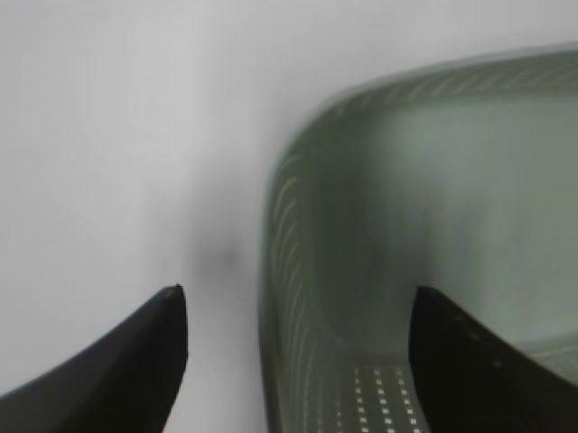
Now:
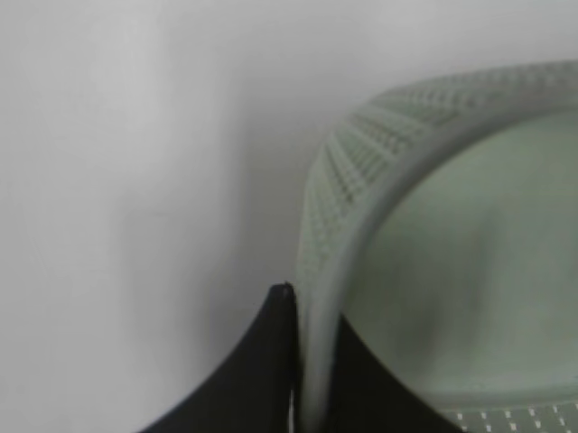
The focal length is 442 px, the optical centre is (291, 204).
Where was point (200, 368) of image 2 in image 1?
out of view
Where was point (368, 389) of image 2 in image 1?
on the gripper
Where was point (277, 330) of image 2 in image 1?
on the gripper
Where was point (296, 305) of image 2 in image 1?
on the gripper
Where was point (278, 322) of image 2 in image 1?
on the gripper
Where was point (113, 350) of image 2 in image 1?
out of view
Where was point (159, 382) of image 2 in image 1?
out of view
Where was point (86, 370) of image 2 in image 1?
out of view
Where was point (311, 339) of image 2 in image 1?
on the gripper
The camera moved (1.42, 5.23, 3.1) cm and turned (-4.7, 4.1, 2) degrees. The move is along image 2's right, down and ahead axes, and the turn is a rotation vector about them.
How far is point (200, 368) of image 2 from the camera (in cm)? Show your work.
In image 1: out of view, so can't triangulate
Estimated depth ~ 21.9 cm
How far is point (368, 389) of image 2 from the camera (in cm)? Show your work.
In image 1: it moves with the camera, so can't triangulate
Estimated depth ~ 7.3 cm
